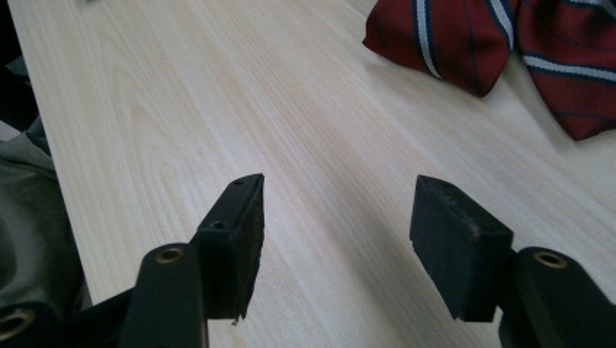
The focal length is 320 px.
the spot at pixel column 474, row 44 depth (from camera): 13.2 centimetres.
far object the spot at pixel column 220, row 115 vs the spot at pixel column 31, row 63: The spot at pixel column 31, row 63.
the spot at pixel column 454, row 145 depth (from camera): 14.5 centimetres.
the spot at pixel column 391, row 318 camera depth: 13.1 centimetres.
depth to the spot at pixel column 606, row 237: 12.0 centimetres.
depth at the spot at pixel column 451, row 65: 13.8 centimetres.
real distance the spot at pixel column 454, row 145 to the spot at pixel column 474, row 44: 4.4 centimetres.
the spot at pixel column 220, row 115 to the spot at pixel column 606, row 237 dist: 18.8 centimetres.
